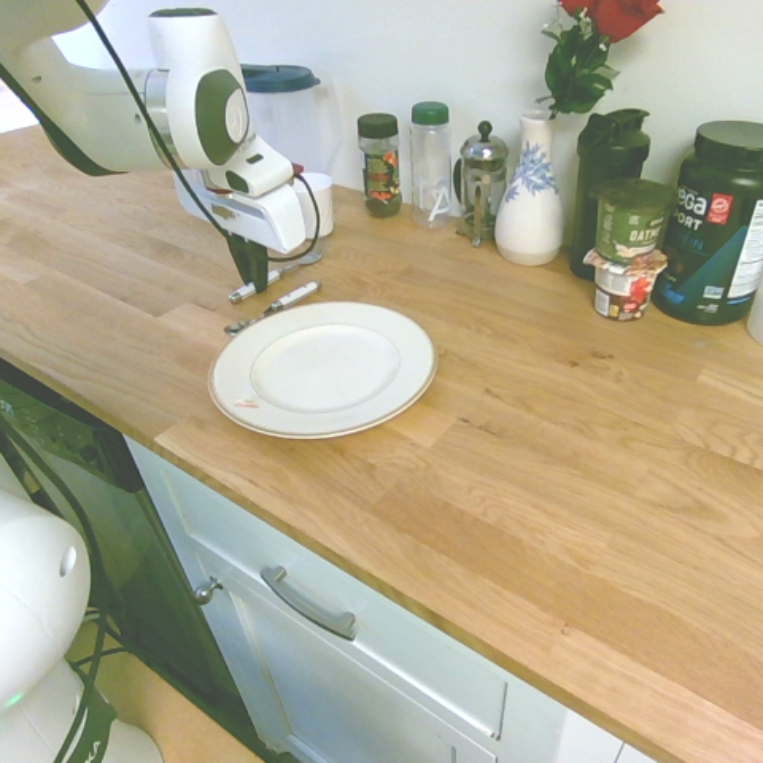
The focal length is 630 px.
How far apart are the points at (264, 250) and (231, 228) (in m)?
0.051
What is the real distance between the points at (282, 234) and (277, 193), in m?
0.047
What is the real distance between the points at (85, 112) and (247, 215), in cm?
20.7
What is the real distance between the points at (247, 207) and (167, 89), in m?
0.183
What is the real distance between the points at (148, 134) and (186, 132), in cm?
3.6
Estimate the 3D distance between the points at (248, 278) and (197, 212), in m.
0.106
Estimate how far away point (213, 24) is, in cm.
63.1
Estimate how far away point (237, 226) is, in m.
0.785
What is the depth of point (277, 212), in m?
0.726
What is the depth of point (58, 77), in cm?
54.2
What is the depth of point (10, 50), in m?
0.470
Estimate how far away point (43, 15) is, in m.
0.415
